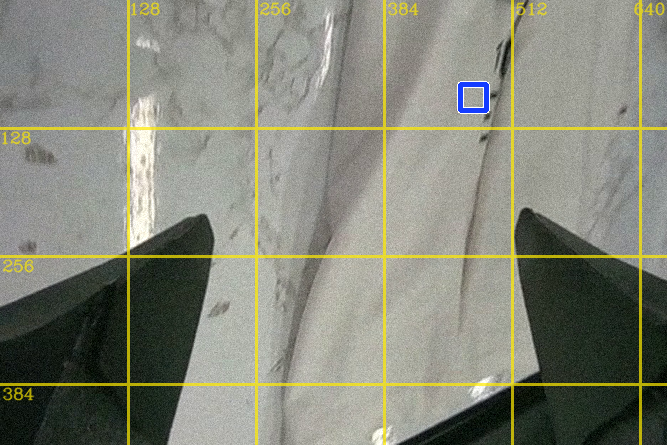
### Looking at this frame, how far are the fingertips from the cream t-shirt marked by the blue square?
About 7.5 inches.

